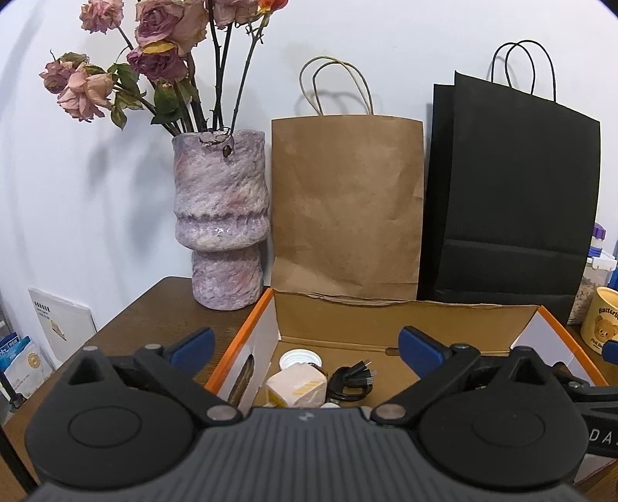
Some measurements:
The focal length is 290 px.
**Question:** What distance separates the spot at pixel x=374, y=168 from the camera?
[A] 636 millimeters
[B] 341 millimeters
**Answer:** [B]

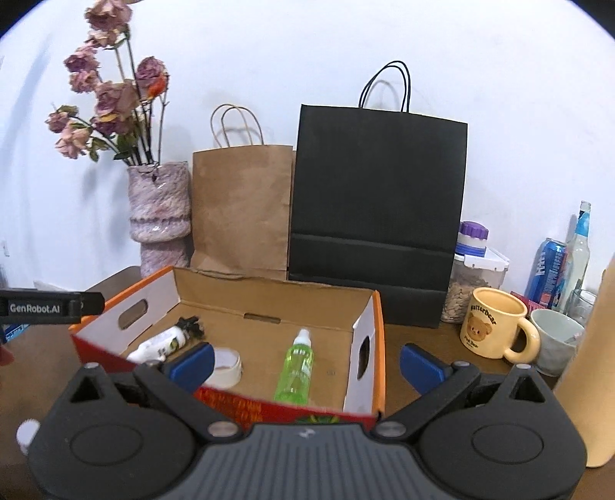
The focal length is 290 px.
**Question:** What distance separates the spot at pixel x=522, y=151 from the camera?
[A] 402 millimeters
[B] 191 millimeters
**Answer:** [A]

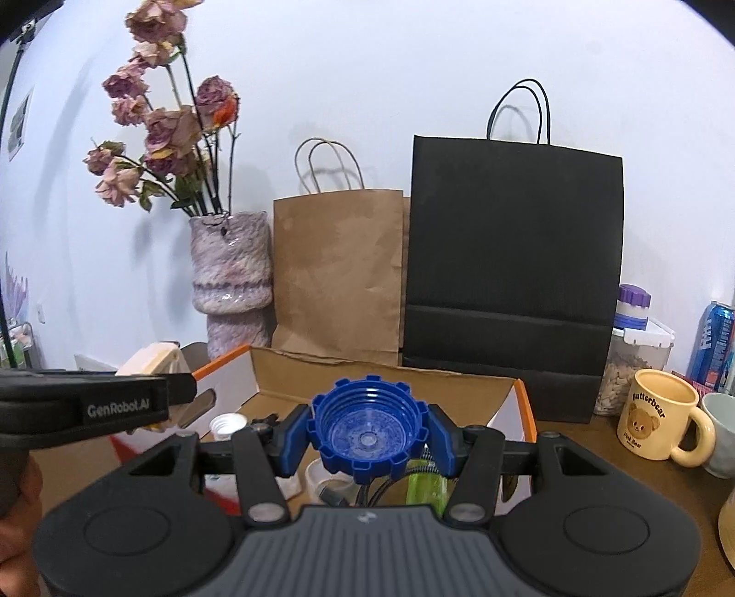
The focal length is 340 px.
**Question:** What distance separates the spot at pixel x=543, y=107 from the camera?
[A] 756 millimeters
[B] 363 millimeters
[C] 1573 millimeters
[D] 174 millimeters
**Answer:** [B]

